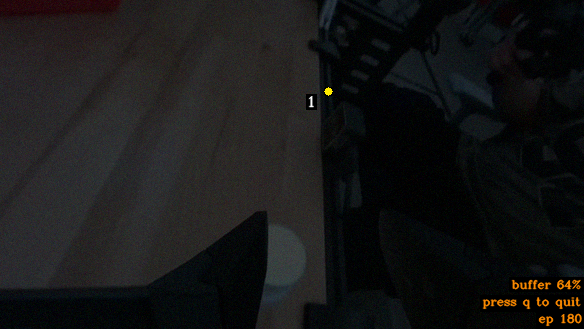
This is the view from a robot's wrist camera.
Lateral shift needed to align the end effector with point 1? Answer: 37 millimeters to the right
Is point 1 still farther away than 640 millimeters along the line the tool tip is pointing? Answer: nope
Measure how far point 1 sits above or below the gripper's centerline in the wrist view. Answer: 12 millimeters up
